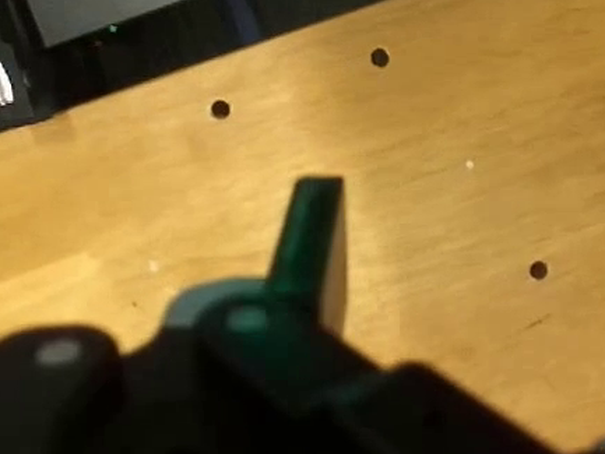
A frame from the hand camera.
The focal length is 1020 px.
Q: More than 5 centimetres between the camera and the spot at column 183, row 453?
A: yes
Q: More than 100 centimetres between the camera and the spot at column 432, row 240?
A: no
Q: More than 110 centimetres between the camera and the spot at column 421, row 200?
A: no
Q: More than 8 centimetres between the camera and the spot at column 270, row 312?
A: yes
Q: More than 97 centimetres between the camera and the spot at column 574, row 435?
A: no
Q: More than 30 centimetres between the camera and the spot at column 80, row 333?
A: no
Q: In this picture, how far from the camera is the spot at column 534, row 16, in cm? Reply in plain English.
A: The spot at column 534, row 16 has a depth from the camera of 49 centimetres.
